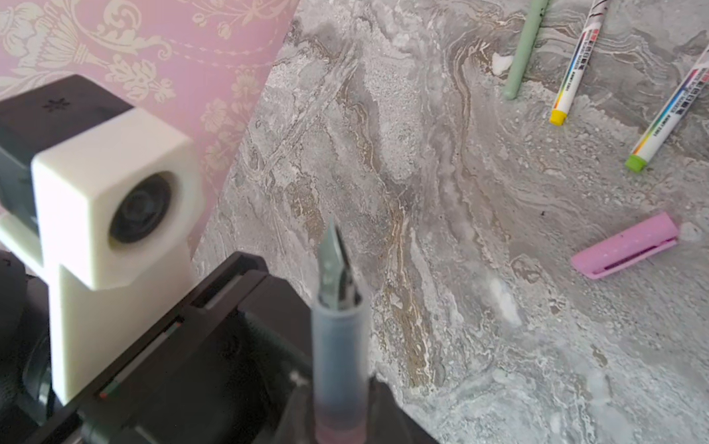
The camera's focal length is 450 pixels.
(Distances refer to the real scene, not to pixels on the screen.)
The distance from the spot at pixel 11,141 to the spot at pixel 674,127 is thirty-two centimetres.
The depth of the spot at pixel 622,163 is twenty-nine centimetres.
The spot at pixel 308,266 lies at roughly forty-eight centimetres from the camera.
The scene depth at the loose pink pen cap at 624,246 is twenty-seven centimetres.
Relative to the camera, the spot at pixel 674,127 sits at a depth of twenty-seven centimetres.
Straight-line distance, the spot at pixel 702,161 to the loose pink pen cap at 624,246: six centimetres.
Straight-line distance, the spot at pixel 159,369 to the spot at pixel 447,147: thirty centimetres.
